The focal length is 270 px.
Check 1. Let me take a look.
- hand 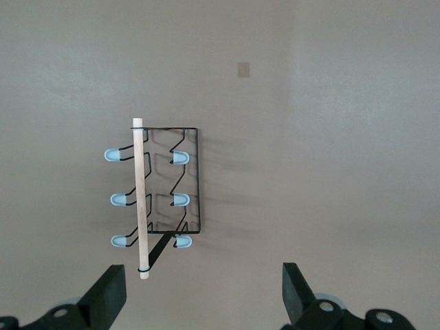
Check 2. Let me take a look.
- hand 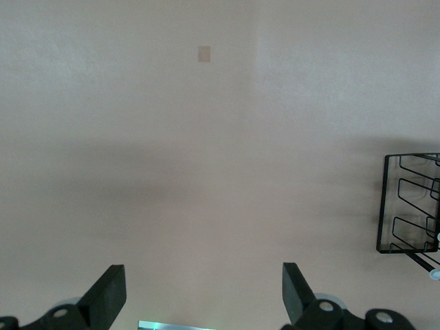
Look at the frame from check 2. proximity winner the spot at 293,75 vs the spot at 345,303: the spot at 293,75
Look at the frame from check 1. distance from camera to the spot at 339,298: 58.4 centimetres
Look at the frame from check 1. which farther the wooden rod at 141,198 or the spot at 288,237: the spot at 288,237
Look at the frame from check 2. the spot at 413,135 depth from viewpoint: 54.9 centimetres
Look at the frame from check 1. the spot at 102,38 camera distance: 53.3 centimetres
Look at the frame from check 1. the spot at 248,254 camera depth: 58.1 centimetres
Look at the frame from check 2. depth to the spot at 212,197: 58.4 centimetres
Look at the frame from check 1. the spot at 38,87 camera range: 55.4 centimetres
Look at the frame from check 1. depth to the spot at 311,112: 53.2 centimetres
